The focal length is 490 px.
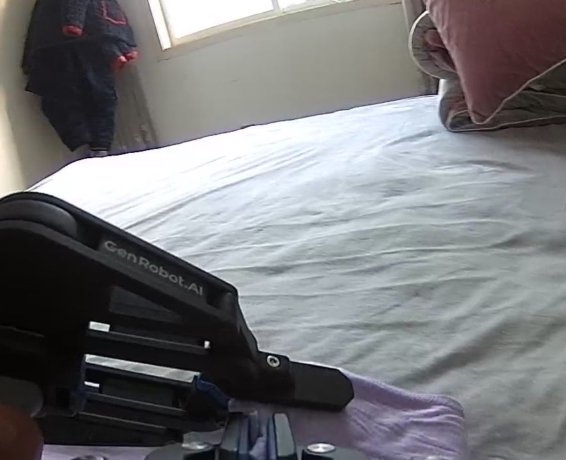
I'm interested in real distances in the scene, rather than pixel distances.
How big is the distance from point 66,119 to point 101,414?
8.853 ft

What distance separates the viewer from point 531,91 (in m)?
0.84

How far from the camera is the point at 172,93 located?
2.86 m

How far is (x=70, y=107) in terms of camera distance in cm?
250.4

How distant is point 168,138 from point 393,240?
2.67 meters

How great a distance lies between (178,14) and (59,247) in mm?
3050

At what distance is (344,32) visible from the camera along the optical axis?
8.211 feet

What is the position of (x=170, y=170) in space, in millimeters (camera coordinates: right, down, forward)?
(-291, -161, 1265)

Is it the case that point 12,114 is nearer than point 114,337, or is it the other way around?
point 114,337

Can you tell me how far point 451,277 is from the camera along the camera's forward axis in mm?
393

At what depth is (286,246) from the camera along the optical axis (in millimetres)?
544

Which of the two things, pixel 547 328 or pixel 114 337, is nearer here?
pixel 114 337

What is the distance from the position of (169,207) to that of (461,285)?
0.60 meters

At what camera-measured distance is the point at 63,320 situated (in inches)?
5.41

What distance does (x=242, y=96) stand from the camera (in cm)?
276.1

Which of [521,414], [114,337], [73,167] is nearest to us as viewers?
[114,337]

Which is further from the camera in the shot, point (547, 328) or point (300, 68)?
point (300, 68)

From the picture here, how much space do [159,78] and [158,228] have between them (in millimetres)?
2351

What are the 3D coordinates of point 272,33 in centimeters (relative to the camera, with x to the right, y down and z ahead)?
(-4.8, -110.7, 260.7)

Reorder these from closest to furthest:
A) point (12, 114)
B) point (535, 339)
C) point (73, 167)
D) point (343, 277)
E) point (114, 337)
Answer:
point (114, 337), point (535, 339), point (343, 277), point (73, 167), point (12, 114)

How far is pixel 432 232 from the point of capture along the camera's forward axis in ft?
1.60

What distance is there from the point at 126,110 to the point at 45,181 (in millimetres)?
1219

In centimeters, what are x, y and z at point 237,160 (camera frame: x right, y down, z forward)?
(-10.5, -16.4, 114.0)
